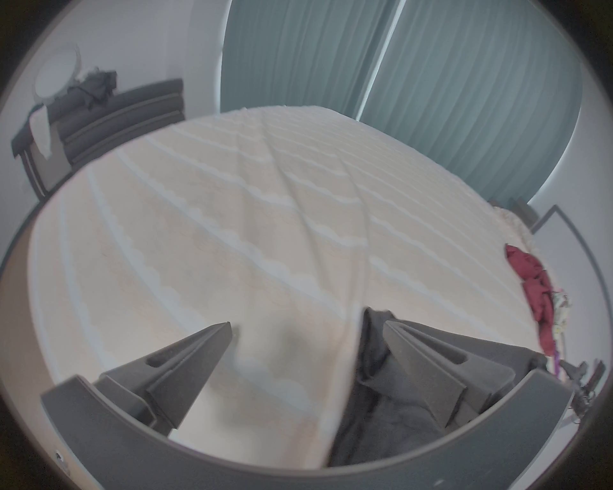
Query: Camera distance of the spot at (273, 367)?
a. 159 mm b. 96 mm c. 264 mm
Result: b
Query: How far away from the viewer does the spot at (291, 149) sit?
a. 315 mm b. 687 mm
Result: a
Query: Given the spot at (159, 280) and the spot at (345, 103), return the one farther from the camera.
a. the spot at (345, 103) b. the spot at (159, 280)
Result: a
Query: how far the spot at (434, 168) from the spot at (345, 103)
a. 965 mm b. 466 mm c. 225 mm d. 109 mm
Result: a
